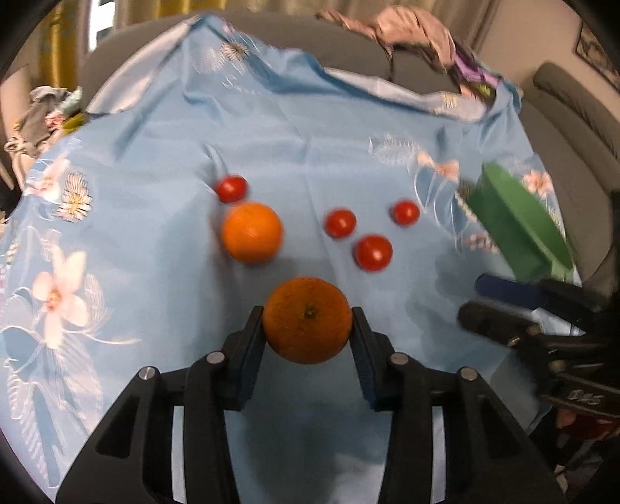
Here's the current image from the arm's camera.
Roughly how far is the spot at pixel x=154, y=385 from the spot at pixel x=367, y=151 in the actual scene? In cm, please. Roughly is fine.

30

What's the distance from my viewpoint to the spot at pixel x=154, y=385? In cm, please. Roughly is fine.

6

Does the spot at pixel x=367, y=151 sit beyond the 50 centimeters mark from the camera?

no

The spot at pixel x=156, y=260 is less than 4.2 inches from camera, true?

no

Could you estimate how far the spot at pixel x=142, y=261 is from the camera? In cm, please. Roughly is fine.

15

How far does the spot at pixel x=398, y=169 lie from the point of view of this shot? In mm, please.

290

